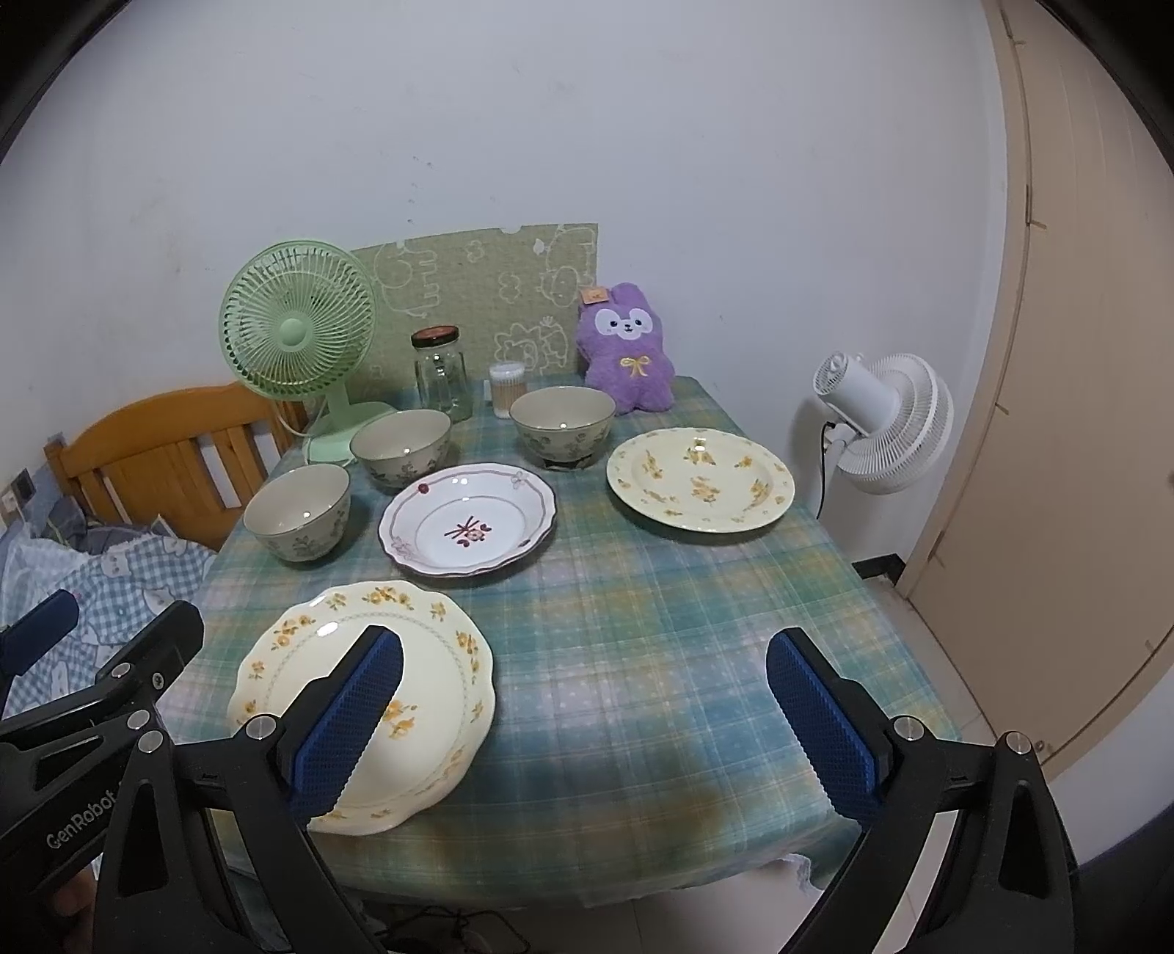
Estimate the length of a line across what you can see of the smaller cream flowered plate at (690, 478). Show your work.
Physical span ≈ 20.4 cm
Edge pixels: (607, 464), (793, 495)
Apparent span = √((793 - 607)² + (495 - 464)²) = 189 px
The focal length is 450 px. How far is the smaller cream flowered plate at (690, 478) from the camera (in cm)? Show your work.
Distance from the camera = focal length × physical span / apparent span = 450 × 20.4 / 189 = 48.6 cm
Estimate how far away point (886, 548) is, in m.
1.247
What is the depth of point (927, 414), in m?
0.598
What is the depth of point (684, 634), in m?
0.345
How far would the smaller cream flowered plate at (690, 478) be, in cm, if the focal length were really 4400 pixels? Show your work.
Distance from the camera = focal length × physical span / apparent span = 4400 × 20.4 / 189 = 474.9 cm
